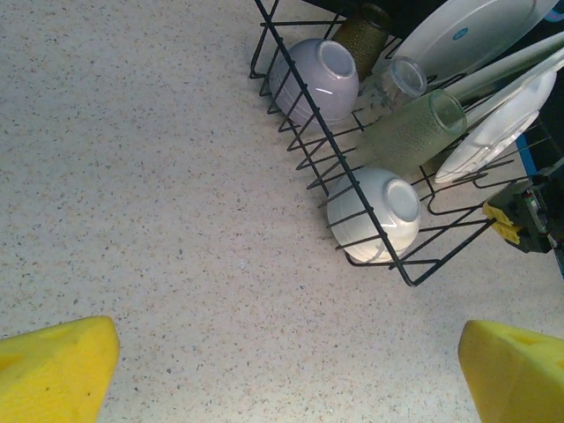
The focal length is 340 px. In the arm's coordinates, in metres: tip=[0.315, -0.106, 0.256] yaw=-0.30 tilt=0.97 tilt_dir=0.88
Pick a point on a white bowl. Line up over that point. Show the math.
White bowl: pixel (394, 200)
Going straight down, the gripper lands at: (149, 347)
Gap right in the picture ~ 0.213 m
Gap up in the picture ~ 0.148 m
Picture right, in the arm's axes = (cos(yaw), sin(yaw)) = (cos(-0.30), sin(-0.30)) = (0.955, -0.296)
Picture up, in the arm's axes = (-sin(yaw), cos(yaw)) = (0.296, 0.955)
Move = gap right * picture right + gap up * picture up = 0.213 * (0.955, -0.296) + 0.148 * (0.296, 0.955) = (0.247, 0.078) m
Goal = tip + move = (0.315, -0.106) + (0.247, 0.078) = (0.562, -0.028) m
Distance to move = sqrt(0.247**2 + 0.078**2) = 0.259 m
Lined up already (within 0.02 m)? 0.259 >= 0.02, so no
